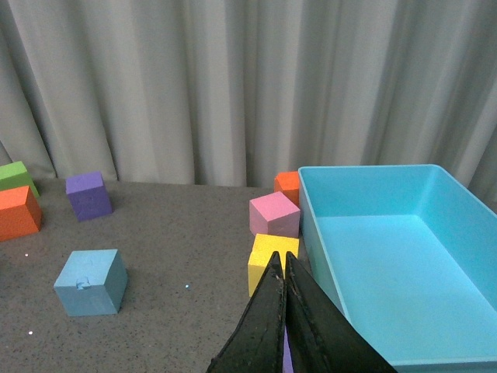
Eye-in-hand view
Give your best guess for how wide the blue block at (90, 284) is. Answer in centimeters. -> about 8.7 cm
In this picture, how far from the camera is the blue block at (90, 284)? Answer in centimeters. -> about 35.6 cm
